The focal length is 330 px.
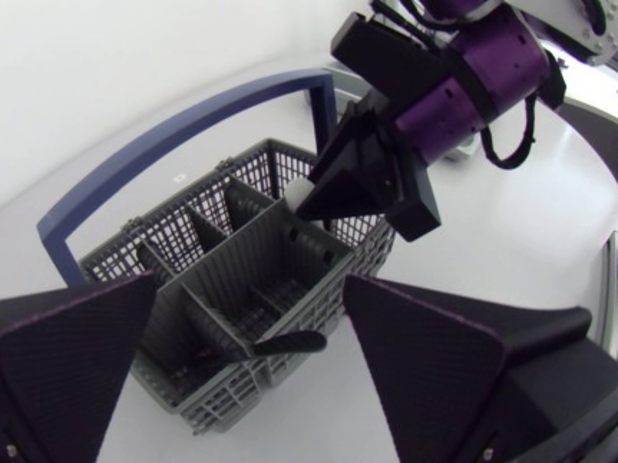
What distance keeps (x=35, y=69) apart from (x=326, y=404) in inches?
26.85

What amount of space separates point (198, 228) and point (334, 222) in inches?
5.30

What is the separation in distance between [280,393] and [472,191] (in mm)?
370

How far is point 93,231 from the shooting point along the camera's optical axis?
1.269ft

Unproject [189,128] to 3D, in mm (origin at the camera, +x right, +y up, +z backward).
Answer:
(-58, 51, -148)

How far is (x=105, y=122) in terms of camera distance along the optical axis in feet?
1.827

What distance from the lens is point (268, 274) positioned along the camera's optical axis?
0.943 feet

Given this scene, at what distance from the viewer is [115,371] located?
71mm

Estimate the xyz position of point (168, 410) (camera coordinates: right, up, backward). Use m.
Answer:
(-0.069, -0.096, -0.141)

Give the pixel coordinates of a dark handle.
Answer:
(286, 346)

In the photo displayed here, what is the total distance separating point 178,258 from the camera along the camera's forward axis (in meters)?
0.283

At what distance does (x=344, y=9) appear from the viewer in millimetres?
985

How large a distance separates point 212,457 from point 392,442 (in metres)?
0.149

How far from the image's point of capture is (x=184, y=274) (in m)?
0.203

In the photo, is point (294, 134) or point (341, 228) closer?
point (341, 228)

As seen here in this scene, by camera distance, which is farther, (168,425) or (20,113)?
(20,113)

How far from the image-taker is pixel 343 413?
0.814 feet

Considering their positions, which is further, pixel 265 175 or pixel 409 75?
pixel 265 175
